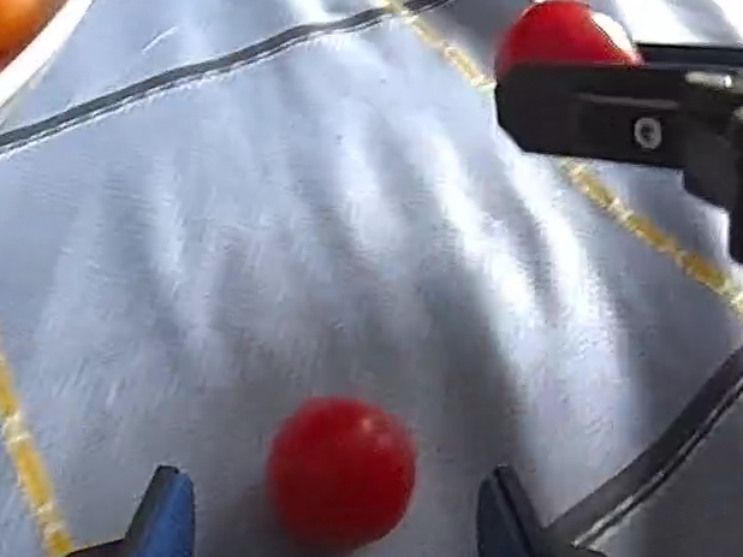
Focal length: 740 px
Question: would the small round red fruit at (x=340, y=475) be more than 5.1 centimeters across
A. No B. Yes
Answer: A.

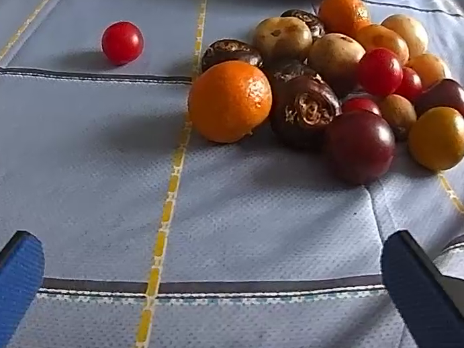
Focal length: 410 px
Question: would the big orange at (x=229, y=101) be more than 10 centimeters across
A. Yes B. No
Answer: B.

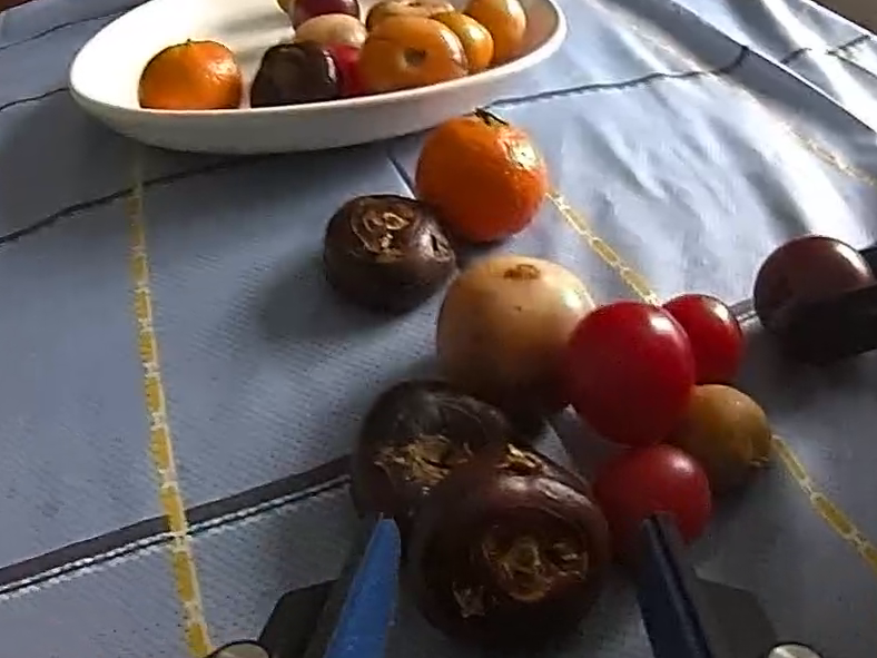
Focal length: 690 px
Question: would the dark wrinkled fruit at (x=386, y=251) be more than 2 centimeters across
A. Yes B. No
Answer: A.

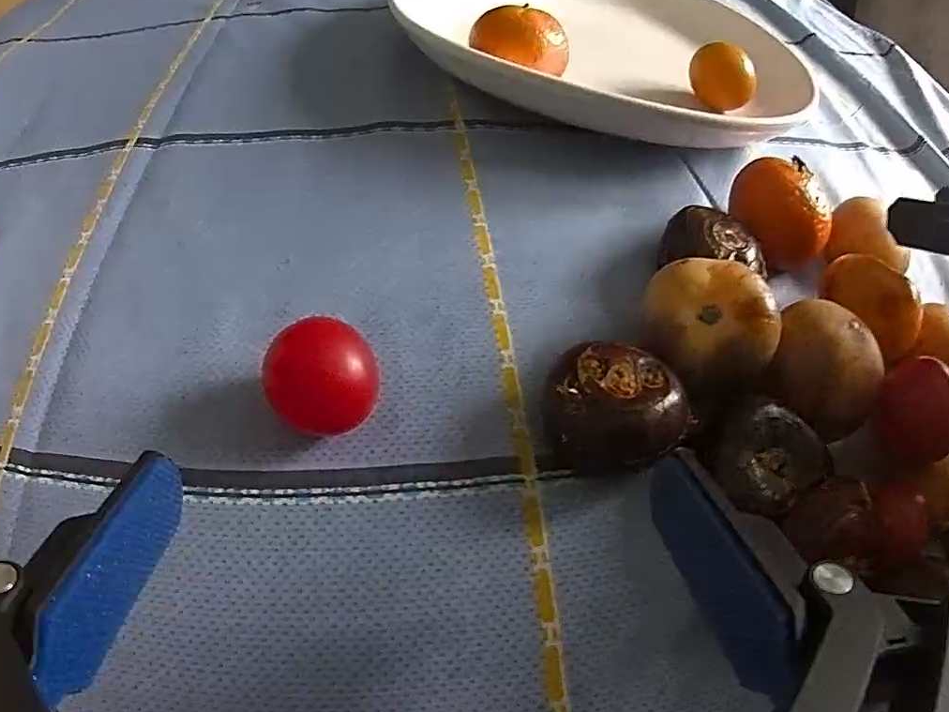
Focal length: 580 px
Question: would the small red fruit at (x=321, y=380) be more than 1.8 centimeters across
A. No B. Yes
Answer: B.

